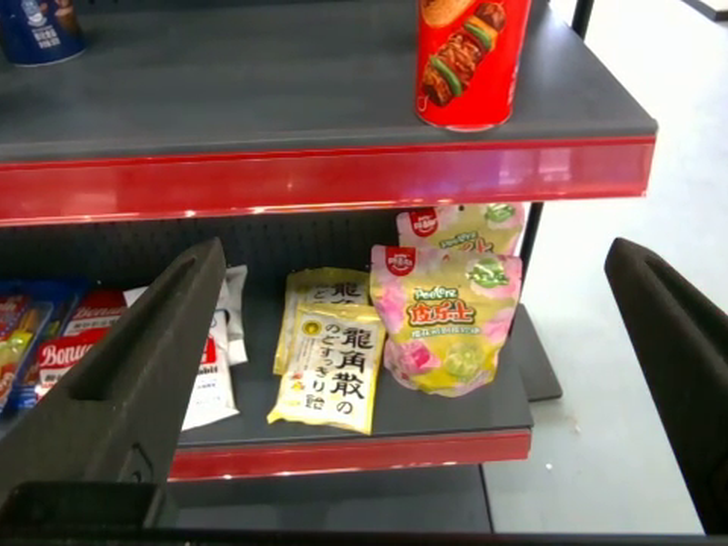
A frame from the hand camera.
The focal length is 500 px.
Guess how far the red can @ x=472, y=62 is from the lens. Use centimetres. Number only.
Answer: 28.8
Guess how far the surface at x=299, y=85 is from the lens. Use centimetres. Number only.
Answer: 38.4
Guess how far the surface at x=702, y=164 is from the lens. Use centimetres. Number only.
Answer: 198.9
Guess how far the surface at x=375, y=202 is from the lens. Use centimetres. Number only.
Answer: 32.8
